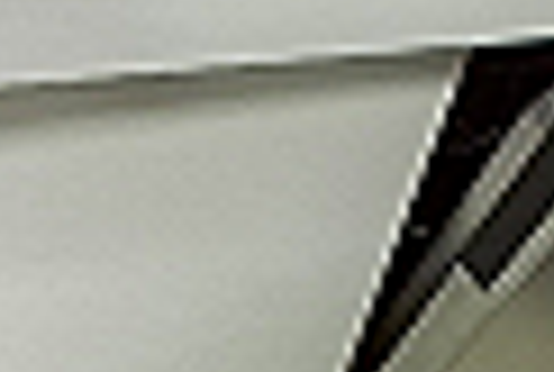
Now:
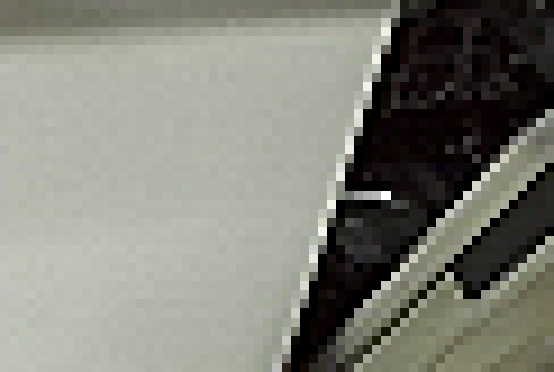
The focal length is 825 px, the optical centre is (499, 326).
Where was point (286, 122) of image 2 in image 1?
[339, 185]
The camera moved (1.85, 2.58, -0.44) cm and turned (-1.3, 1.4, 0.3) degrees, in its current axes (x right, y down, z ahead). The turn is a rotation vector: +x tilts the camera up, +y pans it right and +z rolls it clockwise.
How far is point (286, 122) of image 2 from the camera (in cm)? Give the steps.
In image 1: (339, 185)
Lens distortion: small
With the camera's turn undone = (339, 185) rotated by (1.3, -1.4, -0.3) degrees = (316, 166)
Disparity in y = 166 - 122 = 44 px
Pixels from centre = 166 - 326 = -160 px
Depth = (focal length * move down - pixels from centre * move ahead) / disparity = (825 * 2.58 - (-160) * (-0.44)) / 44 = (2128.5 - 70.4) / 44 = 2058.1 / 44 = 46.8 cm
